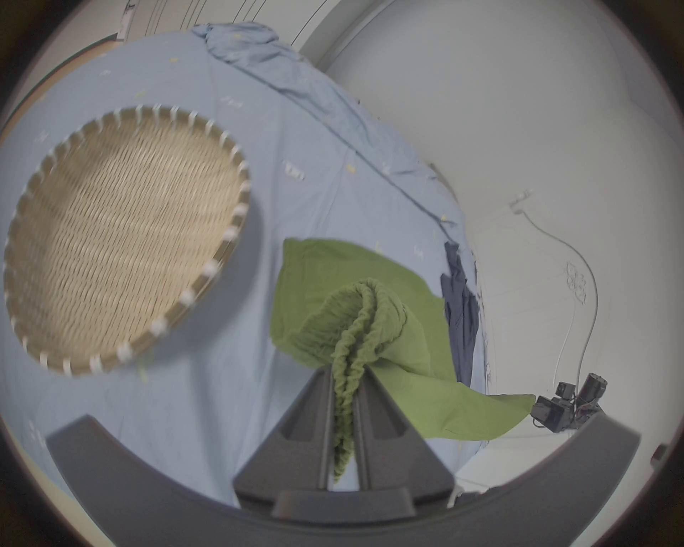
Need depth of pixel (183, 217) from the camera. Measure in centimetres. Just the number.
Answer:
16.8
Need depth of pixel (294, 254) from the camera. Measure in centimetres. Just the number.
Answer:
24.1
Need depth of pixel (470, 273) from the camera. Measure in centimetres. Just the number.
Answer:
88.6
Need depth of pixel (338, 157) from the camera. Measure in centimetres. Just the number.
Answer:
41.9
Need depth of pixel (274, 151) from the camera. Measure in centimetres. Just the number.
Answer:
29.2
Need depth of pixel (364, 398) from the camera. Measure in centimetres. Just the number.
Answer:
6.4
